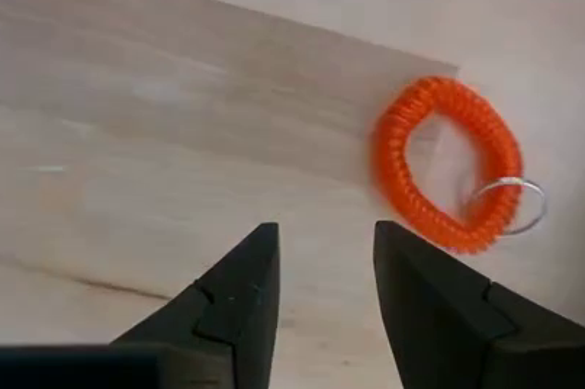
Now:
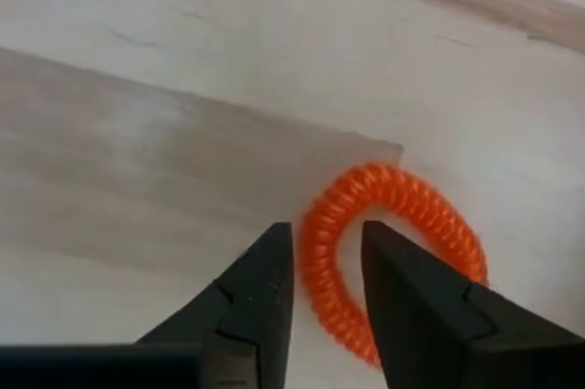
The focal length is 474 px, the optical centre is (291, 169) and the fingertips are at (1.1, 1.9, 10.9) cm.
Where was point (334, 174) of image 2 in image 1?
[405, 84]
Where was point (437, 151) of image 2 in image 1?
[486, 70]
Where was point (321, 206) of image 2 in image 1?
[395, 108]
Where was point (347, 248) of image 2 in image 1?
[413, 148]
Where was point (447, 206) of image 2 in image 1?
[494, 110]
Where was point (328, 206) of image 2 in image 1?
[401, 107]
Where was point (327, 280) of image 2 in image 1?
[398, 170]
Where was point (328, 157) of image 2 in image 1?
[400, 71]
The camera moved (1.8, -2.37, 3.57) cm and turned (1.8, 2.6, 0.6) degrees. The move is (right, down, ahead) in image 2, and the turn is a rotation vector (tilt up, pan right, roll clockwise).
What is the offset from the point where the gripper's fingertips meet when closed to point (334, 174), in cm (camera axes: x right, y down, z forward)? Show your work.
In image 1: (405, 84)
Lens distortion: small
Corrected for the turn = (405, 84) rotated by (-1.8, -2.6, -0.6) degrees = (381, 99)
Shift in y = 99 - 174 = -75 px
Pixels from centre = 99 - 169 = -70 px
Depth = (focal length * move down - pixels from centre * move ahead) / shift = (474 * (-2.37) - (-70) * 3.57) / (-75) = (-1123.38 - (-249.9)) / (-75) = -873.48 / (-75) = 11.6 cm
Right of the camera = (x - centre x) * depth / focal length = (334 - 291) * 11.6 / 474 = 1.1 cm
Down from the camera = (y - centre y) * depth / focal length = (174 - 169) * 11.6 / 474 = 0.1 cm
Offset = (right, down, depth) - fingertips = (1.1, 0.1, 11.6) - (1.1, 1.9, 10.9) = (0.0, -1.8, 0.7) cm
Would the fingertips close on that exact spot? maybe
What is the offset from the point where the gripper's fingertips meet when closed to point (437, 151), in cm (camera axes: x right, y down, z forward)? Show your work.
In image 1: (486, 70)
Lens distortion: small
Corrected for the turn = (486, 70) rotated by (-1.8, -2.6, -0.6) degrees = (459, 85)
Shift in y = 85 - 151 = -66 px
Pixels from centre = 85 - 169 = -84 px
Depth = (focal length * move down - pixels from centre * move ahead) / shift = (474 * (-2.37) - (-84) * 3.57) / (-66) = (-1123.38 - (-299.88)) / (-66) = -823.5 / (-66) = 12.5 cm
Right of the camera = (x - centre x) * depth / focal length = (437 - 291) * 12.5 / 474 = 3.9 cm
Down from the camera = (y - centre y) * depth / focal length = (151 - 169) * 12.5 / 474 = -0.5 cm
Offset = (right, down, depth) - fingertips = (3.9, -0.5, 12.5) - (1.1, 1.9, 10.9) = (2.8, -2.4, 1.6) cm
Would the fingertips close on that exact spot? no
